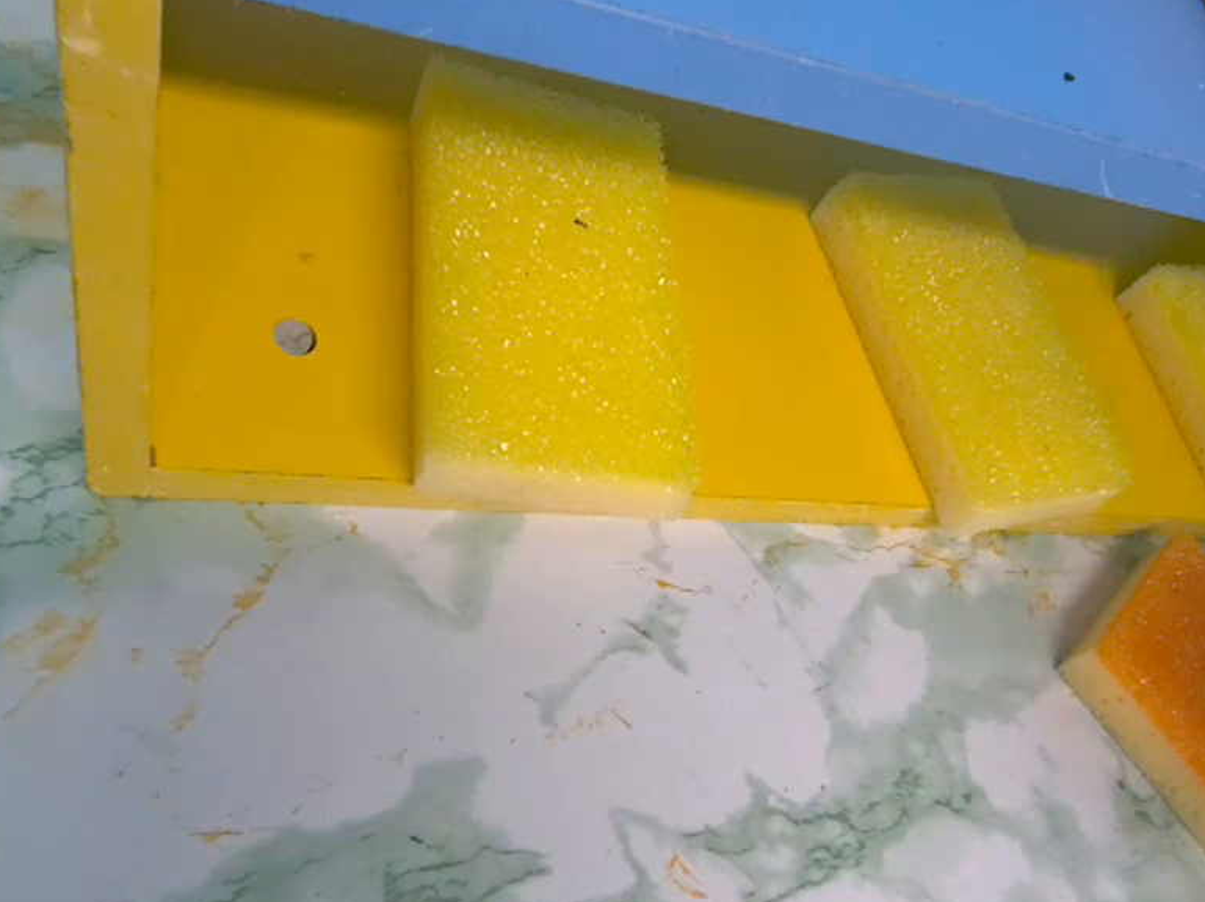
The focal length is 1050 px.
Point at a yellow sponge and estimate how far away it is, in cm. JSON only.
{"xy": [557, 425], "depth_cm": 25.6}
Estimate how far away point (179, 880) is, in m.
0.21
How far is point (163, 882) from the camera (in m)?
0.21
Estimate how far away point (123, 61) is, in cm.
14.1
